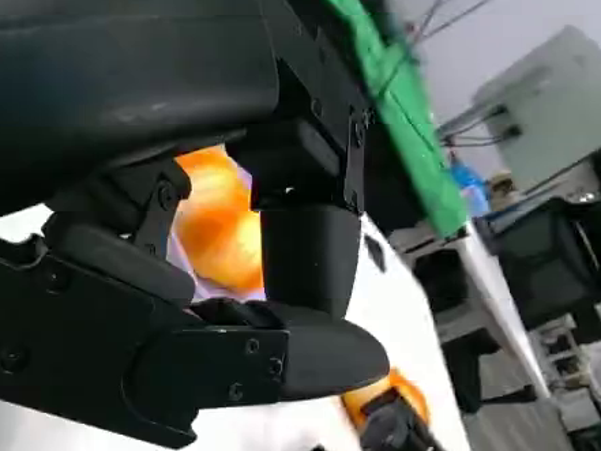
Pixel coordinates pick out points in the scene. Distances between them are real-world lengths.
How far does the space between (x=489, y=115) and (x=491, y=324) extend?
62.0 centimetres

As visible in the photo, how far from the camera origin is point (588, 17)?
2.108 m

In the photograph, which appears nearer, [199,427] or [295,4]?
[199,427]

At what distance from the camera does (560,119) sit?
4.566 ft

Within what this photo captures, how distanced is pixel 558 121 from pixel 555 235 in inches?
28.03

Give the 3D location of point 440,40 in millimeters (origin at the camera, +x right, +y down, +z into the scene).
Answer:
(558, -741, 2195)

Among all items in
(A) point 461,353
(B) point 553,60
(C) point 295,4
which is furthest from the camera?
(A) point 461,353

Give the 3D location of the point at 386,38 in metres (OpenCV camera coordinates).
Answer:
(0.192, -0.421, 1.236)

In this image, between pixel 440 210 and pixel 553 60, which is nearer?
pixel 440 210

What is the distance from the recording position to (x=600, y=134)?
1.278 metres

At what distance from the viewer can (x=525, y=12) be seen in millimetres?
2121

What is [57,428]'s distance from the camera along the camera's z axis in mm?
199

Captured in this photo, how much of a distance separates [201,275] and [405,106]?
81.3 centimetres

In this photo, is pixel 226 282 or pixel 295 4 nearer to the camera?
pixel 226 282

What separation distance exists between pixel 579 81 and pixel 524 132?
0.184 m

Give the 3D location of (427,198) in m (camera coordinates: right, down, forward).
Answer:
(0.239, -0.051, 1.029)

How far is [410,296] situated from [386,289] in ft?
0.385

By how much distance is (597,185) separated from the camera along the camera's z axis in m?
5.031

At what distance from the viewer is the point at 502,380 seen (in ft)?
8.964

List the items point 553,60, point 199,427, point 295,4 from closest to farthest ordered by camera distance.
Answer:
point 199,427 < point 295,4 < point 553,60

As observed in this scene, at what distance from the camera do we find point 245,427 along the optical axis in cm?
30.5

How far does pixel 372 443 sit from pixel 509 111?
1.447 metres

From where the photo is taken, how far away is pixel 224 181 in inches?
12.32
